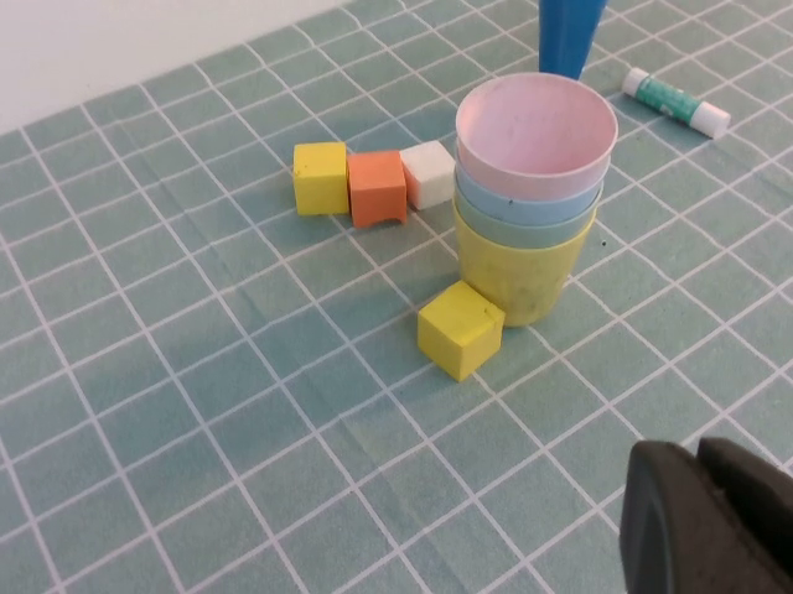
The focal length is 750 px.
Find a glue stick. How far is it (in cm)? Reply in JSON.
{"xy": [675, 104], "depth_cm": 58.3}
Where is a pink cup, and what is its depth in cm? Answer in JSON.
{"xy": [535, 130], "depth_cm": 40.7}
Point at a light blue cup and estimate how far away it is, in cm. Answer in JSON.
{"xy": [513, 235], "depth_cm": 38.7}
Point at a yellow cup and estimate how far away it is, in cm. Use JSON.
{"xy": [522, 281], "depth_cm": 41.5}
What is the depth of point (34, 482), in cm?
41.0
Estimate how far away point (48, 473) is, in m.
0.413
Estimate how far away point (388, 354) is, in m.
0.459
